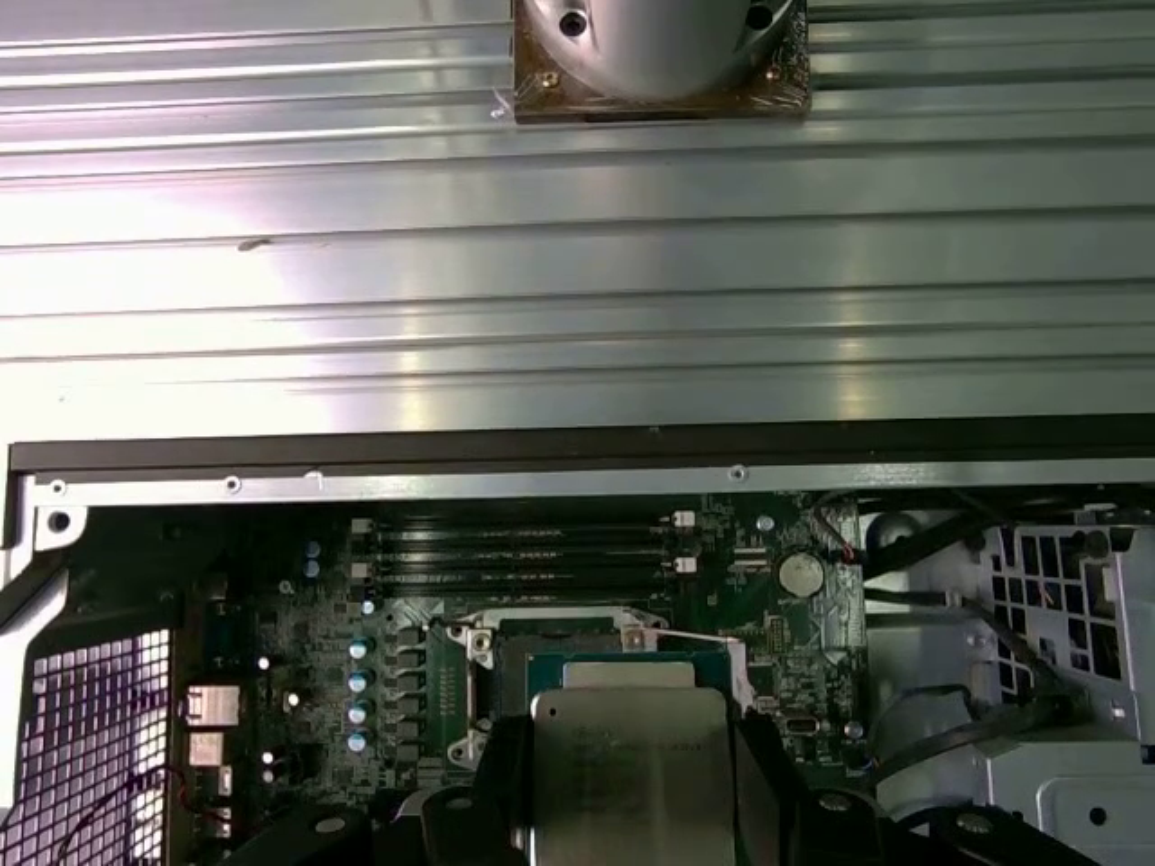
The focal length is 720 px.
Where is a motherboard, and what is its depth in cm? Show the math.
Location: (419, 623)
Edges: (252, 662), (865, 632)
Span in the image = √((865 - 252)² + (662 - 632)²) = 614 px
Real span ≈ 28.3 cm
Distance = focal length × real span / span in the image = 720 × 28.3 / 614 = 33.2 cm
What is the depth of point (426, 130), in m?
0.40
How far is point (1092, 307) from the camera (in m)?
0.37
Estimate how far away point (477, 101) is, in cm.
39.6
